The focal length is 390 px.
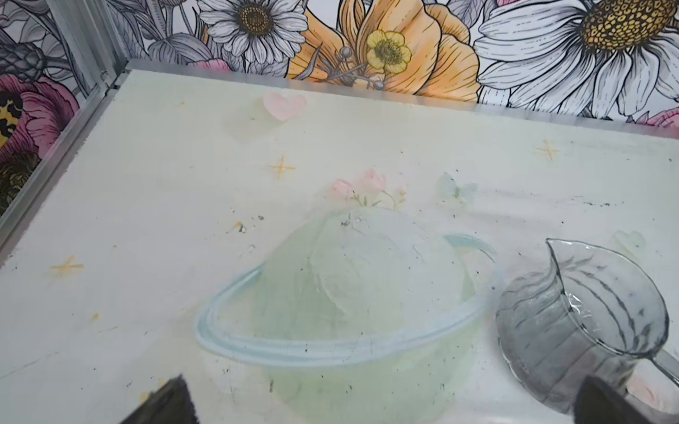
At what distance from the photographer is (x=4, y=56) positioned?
1.347 feet

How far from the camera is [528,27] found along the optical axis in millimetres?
440

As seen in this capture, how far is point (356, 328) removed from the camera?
13.29 inches

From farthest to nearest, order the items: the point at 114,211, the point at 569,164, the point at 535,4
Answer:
the point at 569,164 > the point at 535,4 > the point at 114,211

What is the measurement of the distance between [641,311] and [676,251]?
18.8cm

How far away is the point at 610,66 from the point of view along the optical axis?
46.5 cm

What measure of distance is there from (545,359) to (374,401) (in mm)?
131

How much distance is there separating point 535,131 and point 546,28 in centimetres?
12.0

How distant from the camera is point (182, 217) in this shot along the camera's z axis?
0.391m

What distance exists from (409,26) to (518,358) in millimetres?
363

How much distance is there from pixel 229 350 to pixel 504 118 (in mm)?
411

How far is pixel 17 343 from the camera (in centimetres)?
32.6

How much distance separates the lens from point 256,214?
0.396 metres

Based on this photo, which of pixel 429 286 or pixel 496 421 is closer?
pixel 496 421

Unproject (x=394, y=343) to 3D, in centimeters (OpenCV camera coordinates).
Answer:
(4.8, 10.1, 33.2)

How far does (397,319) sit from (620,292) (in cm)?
18.3

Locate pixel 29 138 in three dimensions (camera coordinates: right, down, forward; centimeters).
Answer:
(-32.5, -7.5, 45.6)

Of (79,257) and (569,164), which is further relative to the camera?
(569,164)

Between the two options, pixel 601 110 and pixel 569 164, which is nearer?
pixel 569 164

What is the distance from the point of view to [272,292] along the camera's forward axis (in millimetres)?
353

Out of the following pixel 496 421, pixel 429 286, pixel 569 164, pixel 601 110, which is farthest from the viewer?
pixel 601 110

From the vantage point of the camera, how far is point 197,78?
502 millimetres

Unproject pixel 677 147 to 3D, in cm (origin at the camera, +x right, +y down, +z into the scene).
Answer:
(46.8, -8.3, 48.1)
